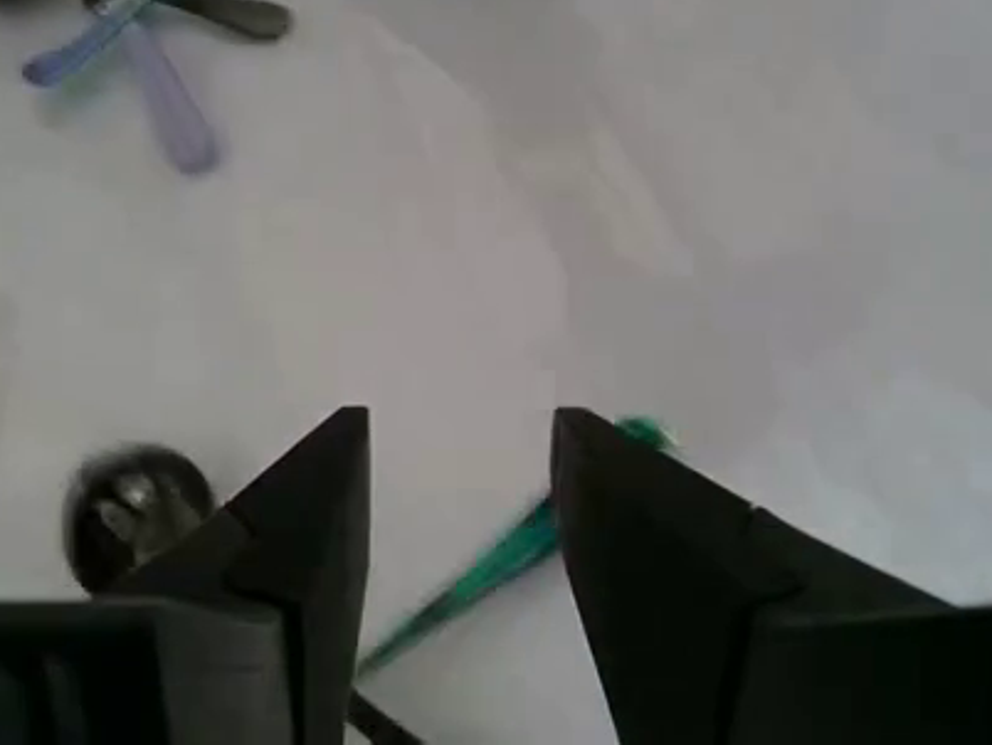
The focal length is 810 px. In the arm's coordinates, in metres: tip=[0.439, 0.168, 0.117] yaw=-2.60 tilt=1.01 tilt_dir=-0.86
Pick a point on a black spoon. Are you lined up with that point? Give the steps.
Black spoon: at (136, 504)
Where the gripper would land, going straight down: (548, 641)
Error right in the picture ≈ -0.110 m
Error up in the picture ≈ 0.039 m
Picture right, in the arm's axes = (cos(yaw), sin(yaw)) = (cos(-2.60), sin(-2.60)) = (-0.857, -0.516)
Picture up, in the arm's axes = (-sin(yaw), cos(yaw)) = (0.516, -0.857)
Move = error right × picture right + error up × picture up = -0.110 × (-0.857, -0.516) + 0.039 × (0.516, -0.857) = (0.114, 0.023) m
Target = tip + move = (0.439, 0.168) + (0.114, 0.023) = (0.553, 0.191) m
Length of the move = √(0.114² + 0.023²) = 0.116 m
Lined up (within 0.02 m)? 0.116 ≥ 0.02, so no
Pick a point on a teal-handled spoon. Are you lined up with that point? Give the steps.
Teal-handled spoon: at (507, 558)
Where the gripper would land, going straight down: (548, 641)
Error right in the picture ≈ -0.008 m
Error up in the picture ≈ 0.021 m
Picture right, in the arm's axes = (cos(yaw), sin(yaw)) = (cos(-2.60), sin(-2.60)) = (-0.857, -0.516)
Picture up, in the arm's axes = (-sin(yaw), cos(yaw)) = (0.516, -0.857)
Move = error right × picture right + error up × picture up = -0.008 × (-0.857, -0.516) + 0.021 × (0.516, -0.857) = (0.018, -0.014) m
Target = tip + move = (0.439, 0.168) + (0.018, -0.014) = (0.457, 0.154) m
Length of the move = √(0.018² + (-0.014)²) = 0.023 m
Lined up (within 0.02 m)? 0.023 ≥ 0.02, so no
